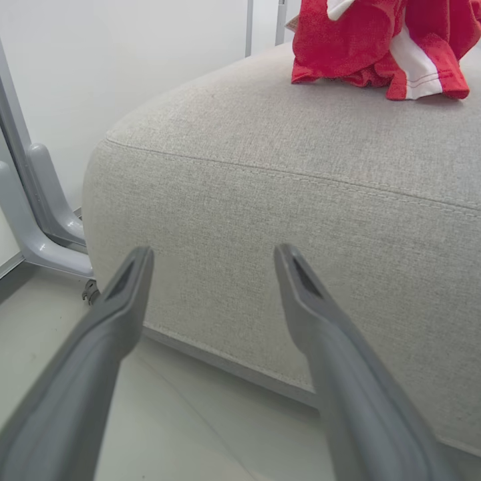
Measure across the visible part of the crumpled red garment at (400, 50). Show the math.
Physical size ≈ 16.3 cm
Opposite edges: (293, 50), (469, 50)
Size in the image = 469 − 293 = 176 px
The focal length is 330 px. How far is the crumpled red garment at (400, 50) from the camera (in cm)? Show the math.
Depth = focal length × physical size / size in the image = 330 × 16.3 / 176 = 30.6 cm
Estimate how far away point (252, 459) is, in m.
0.382
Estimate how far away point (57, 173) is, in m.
0.618
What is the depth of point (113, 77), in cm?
69.6
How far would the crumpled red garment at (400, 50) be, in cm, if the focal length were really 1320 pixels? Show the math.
Depth = focal length × physical size / size in the image = 1320 × 16.3 / 176 = 122.2 cm
